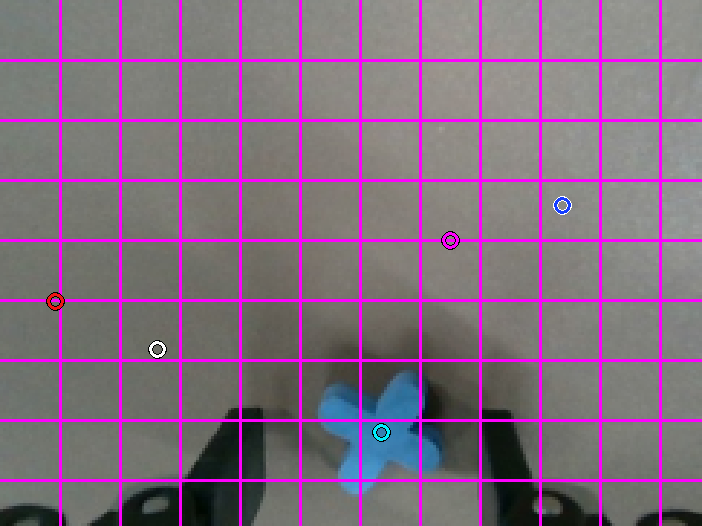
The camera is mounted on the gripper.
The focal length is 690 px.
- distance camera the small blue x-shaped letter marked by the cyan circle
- The small blue x-shaped letter marked by the cyan circle has a depth from the camera of 15.2 cm.
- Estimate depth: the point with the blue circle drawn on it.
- The scene depth at the point with the blue circle drawn on it is 14.4 cm.
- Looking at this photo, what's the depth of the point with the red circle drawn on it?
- The depth of the point with the red circle drawn on it is 16.4 cm.
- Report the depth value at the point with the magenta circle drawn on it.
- The scene depth at the point with the magenta circle drawn on it is 14.9 cm.
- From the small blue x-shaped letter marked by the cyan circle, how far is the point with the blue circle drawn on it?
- The direct distance between the small blue x-shaped letter marked by the cyan circle and the point with the blue circle drawn on it works out to 6.3 cm.
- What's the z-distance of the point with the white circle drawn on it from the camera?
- From the viewpoint of this photo, the point with the white circle drawn on it is 16.4 cm away.
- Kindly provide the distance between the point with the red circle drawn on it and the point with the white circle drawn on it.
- From the point with the red circle drawn on it to the point with the white circle drawn on it it is 2.5 cm.
